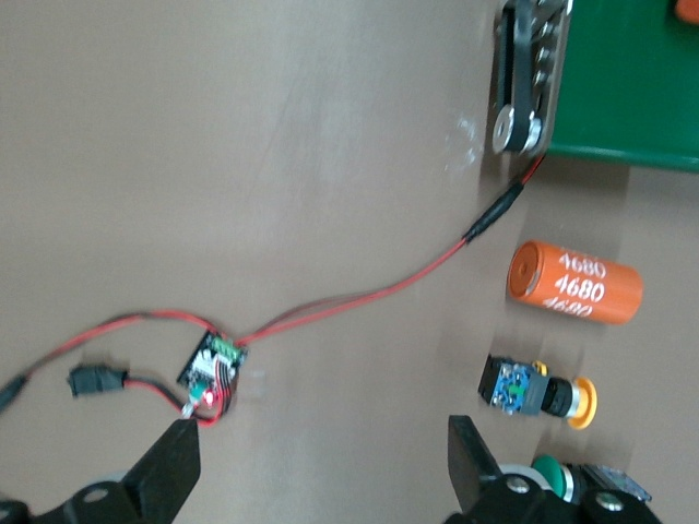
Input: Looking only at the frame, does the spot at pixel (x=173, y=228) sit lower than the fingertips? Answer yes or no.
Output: No.
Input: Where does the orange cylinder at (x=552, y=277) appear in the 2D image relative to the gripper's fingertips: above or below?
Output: The orange cylinder at (x=552, y=277) appears above the gripper's fingertips in the 2D image.
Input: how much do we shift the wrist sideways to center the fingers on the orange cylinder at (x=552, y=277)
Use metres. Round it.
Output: Should be 0.15 m to the right.
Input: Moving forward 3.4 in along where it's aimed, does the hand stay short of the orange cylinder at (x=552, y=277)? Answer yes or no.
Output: yes
